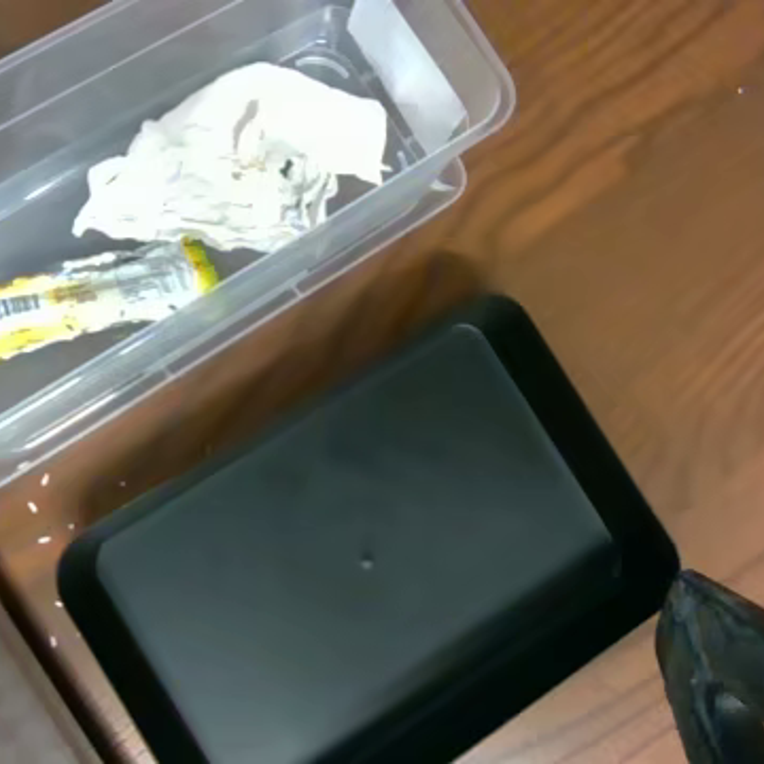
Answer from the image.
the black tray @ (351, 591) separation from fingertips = 287 mm
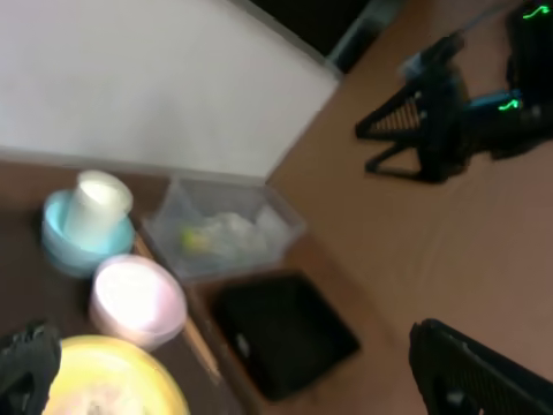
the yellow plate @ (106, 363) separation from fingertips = 364 mm
